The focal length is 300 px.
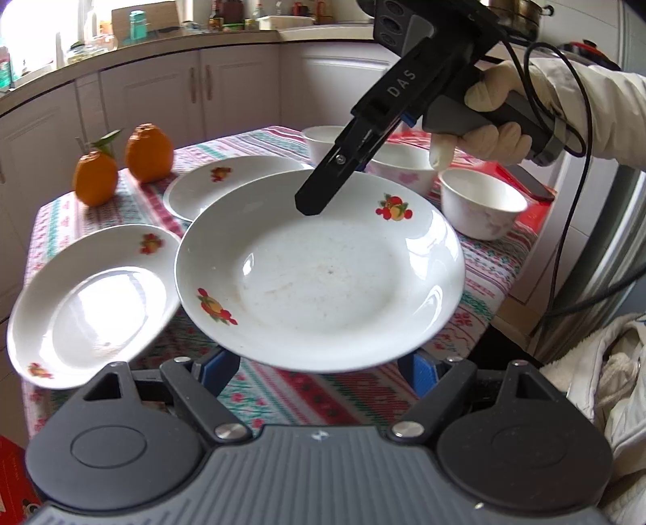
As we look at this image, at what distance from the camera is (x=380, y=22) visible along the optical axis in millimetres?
177

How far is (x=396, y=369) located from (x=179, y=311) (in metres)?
0.166

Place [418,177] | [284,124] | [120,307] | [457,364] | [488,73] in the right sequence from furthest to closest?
[284,124]
[418,177]
[120,307]
[488,73]
[457,364]

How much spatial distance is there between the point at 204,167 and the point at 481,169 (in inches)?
21.02

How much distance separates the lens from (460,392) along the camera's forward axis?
0.245 feet

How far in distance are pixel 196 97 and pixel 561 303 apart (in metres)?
1.417

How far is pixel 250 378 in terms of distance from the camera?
178 mm

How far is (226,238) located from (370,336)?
0.114 metres

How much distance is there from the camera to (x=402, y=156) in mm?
397

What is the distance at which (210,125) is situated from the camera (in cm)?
104.0

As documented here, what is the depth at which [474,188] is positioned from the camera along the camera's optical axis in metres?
0.340

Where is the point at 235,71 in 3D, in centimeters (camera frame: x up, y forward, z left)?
(79.1, 96.8, 33.5)

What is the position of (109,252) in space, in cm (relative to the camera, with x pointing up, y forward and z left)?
(1.8, 24.3, 20.6)

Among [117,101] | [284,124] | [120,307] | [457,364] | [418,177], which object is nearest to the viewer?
[457,364]

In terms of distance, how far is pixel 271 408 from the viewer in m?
0.163

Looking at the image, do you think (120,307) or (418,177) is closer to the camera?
(120,307)

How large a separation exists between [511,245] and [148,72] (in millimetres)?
1126

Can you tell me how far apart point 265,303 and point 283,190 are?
9.5 centimetres

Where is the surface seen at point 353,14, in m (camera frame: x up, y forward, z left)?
(1.346, 1.143, -0.175)

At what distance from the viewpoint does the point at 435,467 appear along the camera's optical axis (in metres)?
0.048

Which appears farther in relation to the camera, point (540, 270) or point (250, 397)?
point (540, 270)

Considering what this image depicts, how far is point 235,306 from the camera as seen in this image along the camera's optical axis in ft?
0.557

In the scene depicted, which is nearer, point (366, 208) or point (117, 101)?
point (366, 208)
